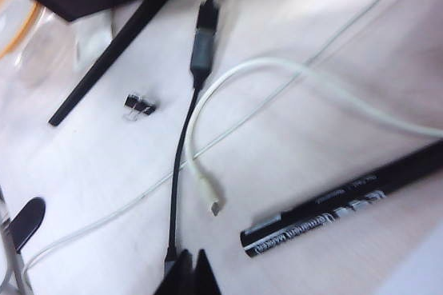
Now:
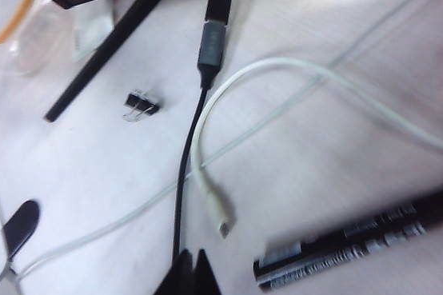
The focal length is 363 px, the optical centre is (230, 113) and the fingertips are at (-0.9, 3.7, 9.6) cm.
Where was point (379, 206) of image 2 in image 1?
[347, 178]
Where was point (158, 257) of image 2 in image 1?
[156, 237]
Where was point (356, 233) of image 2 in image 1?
[327, 200]
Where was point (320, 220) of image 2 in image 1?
[297, 193]
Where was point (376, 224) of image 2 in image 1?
[343, 191]
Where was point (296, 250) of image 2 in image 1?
[276, 219]
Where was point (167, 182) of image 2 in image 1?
[164, 173]
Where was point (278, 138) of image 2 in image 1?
[262, 128]
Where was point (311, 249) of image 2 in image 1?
[289, 217]
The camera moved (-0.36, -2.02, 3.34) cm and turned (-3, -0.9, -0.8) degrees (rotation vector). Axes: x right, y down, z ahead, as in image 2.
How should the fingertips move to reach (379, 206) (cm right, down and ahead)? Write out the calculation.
Same point in image 1: (347, 178)
Lens distortion: small
Corrected for the turn = (347, 178) rotated by (3, 0.9, 0.8) degrees = (352, 160)
Shift in y = 160 - 206 = -46 px
Pixels from centre = 160 - 113 = 47 px
Depth = (focal length × move down - pixels from centre × move ahead) / shift = (363 × (-2.02) - 47 × 3.34) / (-46) = (-733.26 - 156.98) / (-46) = -890.24 / (-46) = 19.4 cm
Right of the camera = (x - centre x) × depth / focal length = (379 - 230) × 19.4 / 363 = 8.0 cm
Down from the camera = (y - centre y) × depth / focal length = (206 - 113) × 19.4 / 363 = 5.0 cm
From the fingertips = (right, down, depth) - fingertips = (8.0, 5.0, 19.4) - (-0.9, 3.7, 9.6) = (8.9, 1.3, 9.8) cm
Would closing now pinch that exact spot? no
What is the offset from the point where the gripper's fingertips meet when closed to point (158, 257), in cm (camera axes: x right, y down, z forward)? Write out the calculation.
Same point in image 1: (156, 237)
Lens distortion: small
Corrected for the turn = (156, 237) rotated by (3, 0.9, 0.8) degrees = (162, 215)
Shift in y = 215 - 257 = -42 px
Pixels from centre = 215 - 113 = 102 px
Depth = (focal length × move down - pixels from centre × move ahead) / shift = (363 × (-2.02) - 102 × 3.34) / (-42) = (-733.26 - 340.68) / (-42) = -1073.94 / (-42) = 25.6 cm
Right of the camera = (x - centre x) × depth / focal length = (158 - 230) × 25.6 / 363 = -5.1 cm
Down from the camera = (y - centre y) × depth / focal length = (257 - 113) × 25.6 / 363 = 10.2 cm
From the fingertips = (right, down, depth) - fingertips = (-5.1, 10.2, 25.6) - (-0.9, 3.7, 9.6) = (-4.2, 6.5, 16.0) cm
Would closing now pinch that exact spot? no
